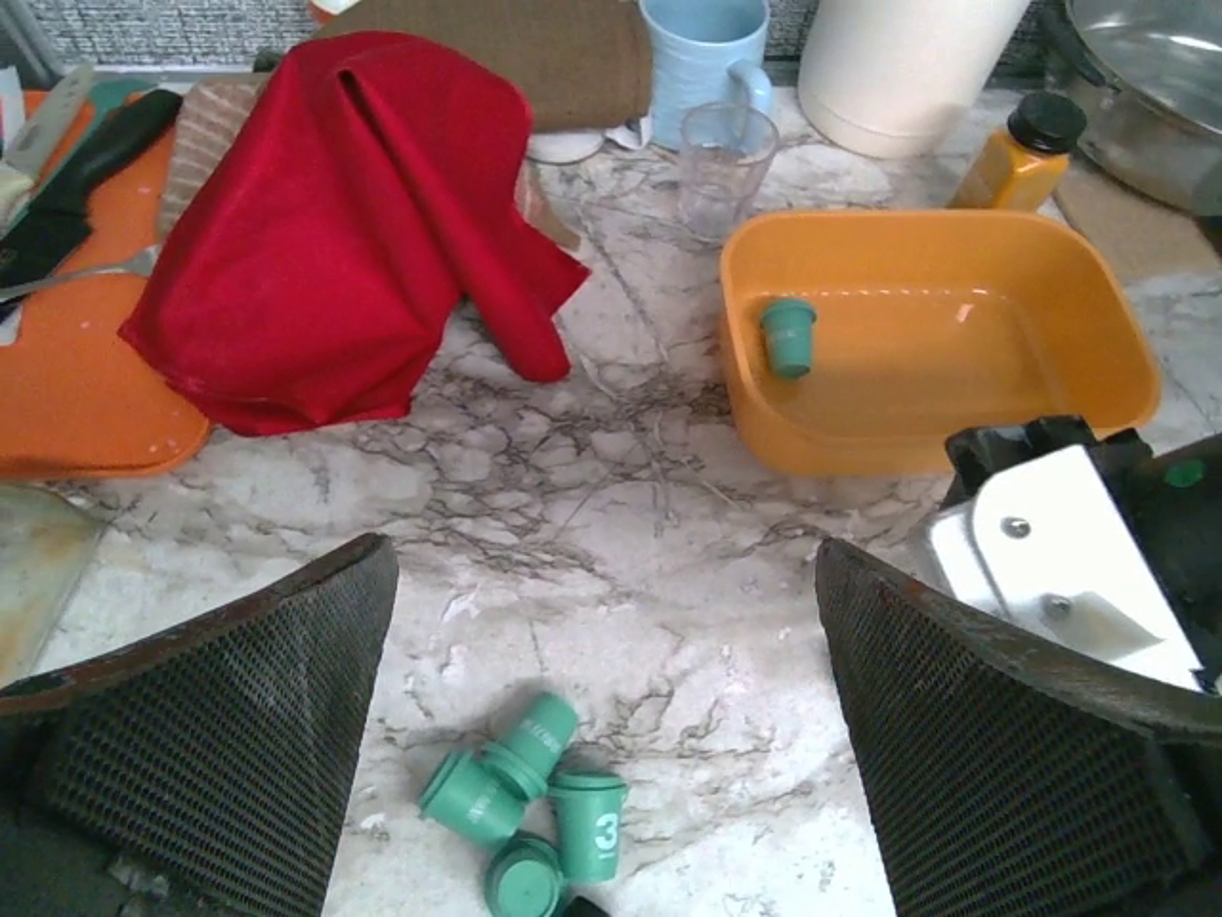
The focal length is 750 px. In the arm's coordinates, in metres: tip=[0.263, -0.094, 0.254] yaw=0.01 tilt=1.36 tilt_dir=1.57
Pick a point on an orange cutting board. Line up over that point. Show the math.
Orange cutting board: at (86, 411)
Where the gripper would land: (558, 723)
Error right in the picture ≈ -0.275 m
Error up in the picture ≈ 0.169 m
Picture right, in the arm's axes = (cos(yaw), sin(yaw)) = (cos(0.01), sin(0.01)) = (1.000, 0.010)
Picture up, in the arm's axes = (-sin(yaw), cos(yaw)) = (-0.010, 1.000)
Move = error right × picture right + error up × picture up = -0.275 × (1.000, 0.010) + 0.169 × (-0.010, 1.000) = (-0.277, 0.166) m
Target = tip + move = (0.263, -0.094) + (-0.277, 0.166) = (-0.014, 0.072) m
Length of the move = √((-0.277)² + 0.166²) = 0.323 m
Already lined up (within 0.02 m)? 0.323 ≥ 0.02, so no
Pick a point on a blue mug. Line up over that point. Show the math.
Blue mug: at (718, 48)
Where the gripper would land: (558, 723)
Error right in the picture ≈ 0.089 m
Error up in the picture ≈ 0.409 m
Picture right, in the arm's axes = (cos(yaw), sin(yaw)) = (cos(0.01), sin(0.01)) = (1.000, 0.010)
Picture up, in the arm's axes = (-sin(yaw), cos(yaw)) = (-0.010, 1.000)
Move = error right × picture right + error up × picture up = 0.089 × (1.000, 0.010) + 0.409 × (-0.010, 1.000) = (0.085, 0.410) m
Target = tip + move = (0.263, -0.094) + (0.085, 0.410) = (0.348, 0.316) m
Length of the move = √(0.085² + 0.410²) = 0.419 m
Already lined up (within 0.02 m)? 0.419 ≥ 0.02, so no
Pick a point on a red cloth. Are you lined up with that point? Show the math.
Red cloth: at (358, 211)
Where the gripper would land: (558, 723)
Error right in the picture ≈ -0.116 m
Error up in the picture ≈ 0.245 m
Picture right, in the arm's axes = (cos(yaw), sin(yaw)) = (cos(0.01), sin(0.01)) = (1.000, 0.010)
Picture up, in the arm's axes = (-sin(yaw), cos(yaw)) = (-0.010, 1.000)
Move = error right × picture right + error up × picture up = -0.116 × (1.000, 0.010) + 0.245 × (-0.010, 1.000) = (-0.118, 0.244) m
Target = tip + move = (0.263, -0.094) + (-0.118, 0.244) = (0.145, 0.150) m
Length of the move = √((-0.118)² + 0.244²) = 0.271 m
Lined up (within 0.02 m)? 0.271 ≥ 0.02, so no
